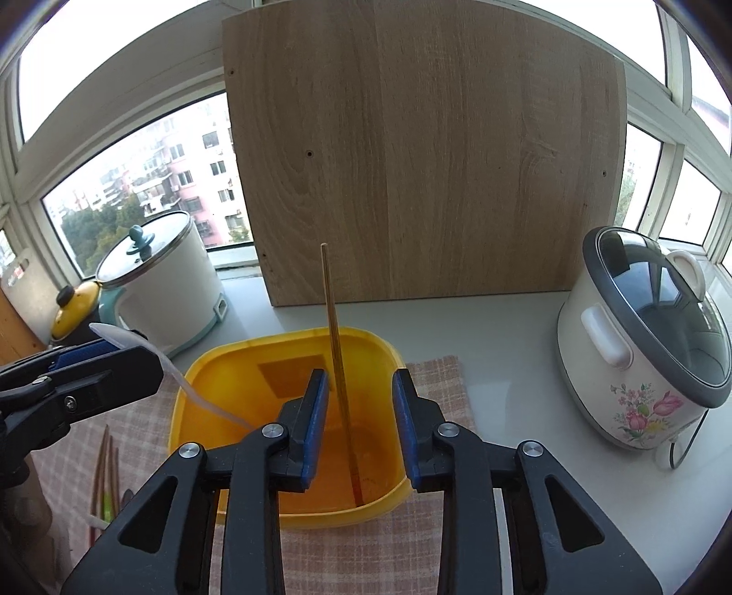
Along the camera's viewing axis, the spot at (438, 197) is 0.307 m out.
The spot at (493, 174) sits 0.286 m from the camera.
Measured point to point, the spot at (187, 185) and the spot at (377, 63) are 0.378 m apart.
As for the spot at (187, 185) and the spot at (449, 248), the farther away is the spot at (187, 185).
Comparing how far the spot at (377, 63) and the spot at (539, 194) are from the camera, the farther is the spot at (539, 194).
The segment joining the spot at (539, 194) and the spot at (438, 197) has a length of 0.144 m.
